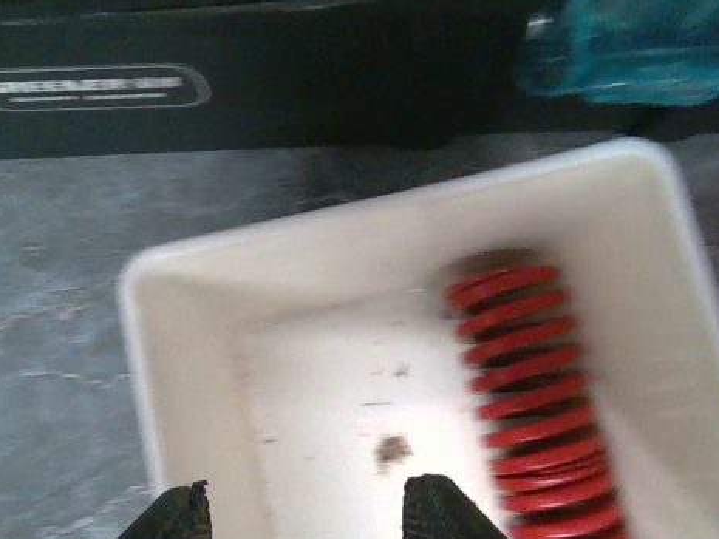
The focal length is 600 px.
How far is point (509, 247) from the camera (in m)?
0.16
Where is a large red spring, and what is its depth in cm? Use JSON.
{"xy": [549, 464], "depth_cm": 14.8}
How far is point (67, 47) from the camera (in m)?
0.12
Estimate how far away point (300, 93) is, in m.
0.15
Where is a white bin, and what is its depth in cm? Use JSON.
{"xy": [293, 346], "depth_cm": 18.3}
